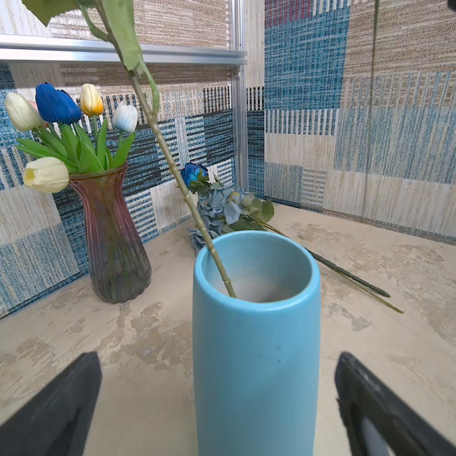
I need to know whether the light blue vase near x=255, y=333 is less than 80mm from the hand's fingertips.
yes
